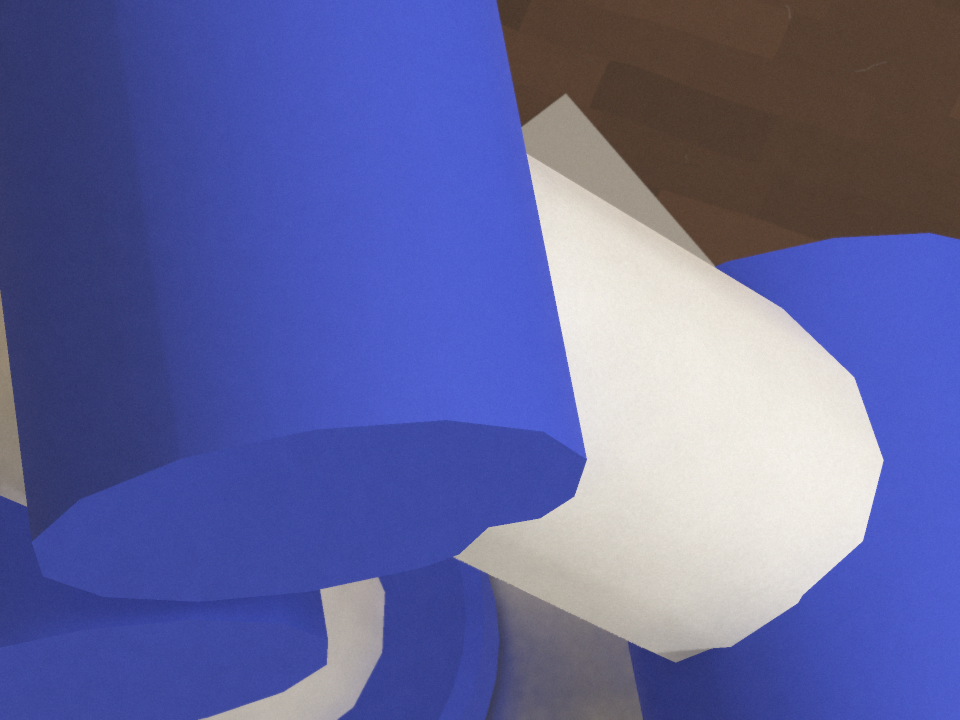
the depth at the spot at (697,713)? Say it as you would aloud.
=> Forty-eight centimetres
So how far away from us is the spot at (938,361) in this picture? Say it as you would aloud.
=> Forty-eight centimetres
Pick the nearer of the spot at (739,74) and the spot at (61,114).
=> The spot at (61,114)
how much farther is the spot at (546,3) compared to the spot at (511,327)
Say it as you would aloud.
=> Thirty-four centimetres
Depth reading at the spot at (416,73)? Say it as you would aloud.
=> Forty-one centimetres
